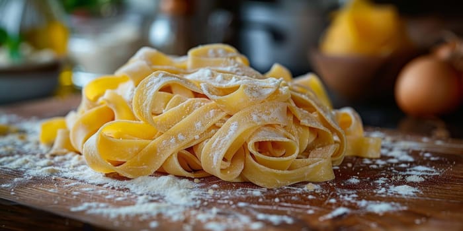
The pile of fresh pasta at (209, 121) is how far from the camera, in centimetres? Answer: 57.2 cm, roughly.
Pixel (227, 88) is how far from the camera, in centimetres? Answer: 58.4 cm, roughly.
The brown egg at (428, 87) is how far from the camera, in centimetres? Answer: 77.3 cm, roughly.
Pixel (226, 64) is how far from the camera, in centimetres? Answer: 61.7 cm, roughly.
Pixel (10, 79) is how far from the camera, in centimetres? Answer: 79.4 cm, roughly.
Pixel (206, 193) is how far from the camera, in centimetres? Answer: 54.4 cm, roughly.
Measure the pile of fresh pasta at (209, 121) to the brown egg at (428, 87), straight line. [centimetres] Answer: ~27.3 cm
